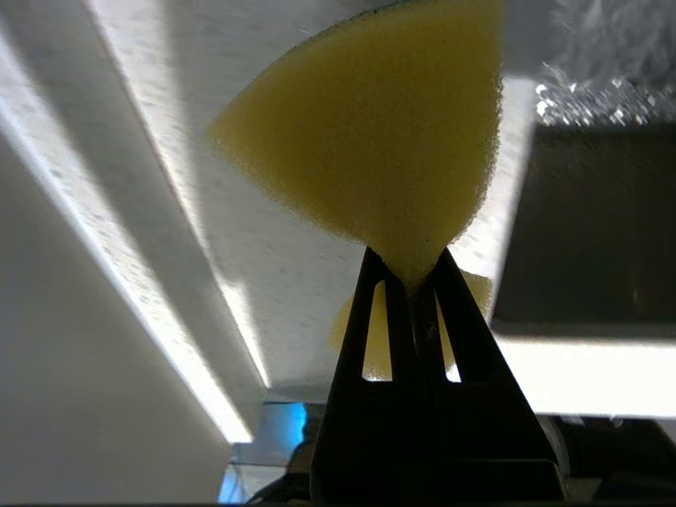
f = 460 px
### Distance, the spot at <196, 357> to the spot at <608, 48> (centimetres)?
Approx. 38.1 centimetres.

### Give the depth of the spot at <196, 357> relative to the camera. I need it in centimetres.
Approx. 26.5 centimetres.

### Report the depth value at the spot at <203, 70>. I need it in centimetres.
Approx. 18.2 centimetres.

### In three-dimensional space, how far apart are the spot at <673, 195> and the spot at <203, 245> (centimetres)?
Approx. 33.9 centimetres.

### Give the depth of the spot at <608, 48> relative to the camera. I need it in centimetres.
Approx. 35.4 centimetres.

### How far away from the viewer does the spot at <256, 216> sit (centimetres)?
Approx. 22.8 centimetres.

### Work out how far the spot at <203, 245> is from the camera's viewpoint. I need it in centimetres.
Approx. 24.6 centimetres.

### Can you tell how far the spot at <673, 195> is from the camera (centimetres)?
Approx. 33.1 centimetres.

